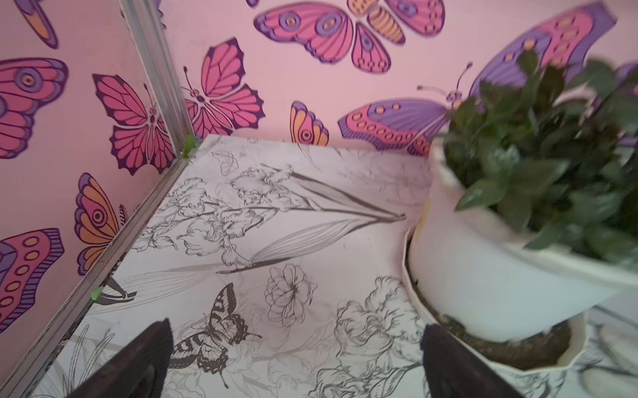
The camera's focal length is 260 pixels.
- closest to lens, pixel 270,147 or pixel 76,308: Pixel 76,308.
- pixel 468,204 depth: 154 millimeters.
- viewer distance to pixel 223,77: 409 millimeters.
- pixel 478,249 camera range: 198 millimeters.
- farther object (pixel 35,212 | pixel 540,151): Pixel 35,212.
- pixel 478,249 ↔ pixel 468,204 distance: 62 millimeters.
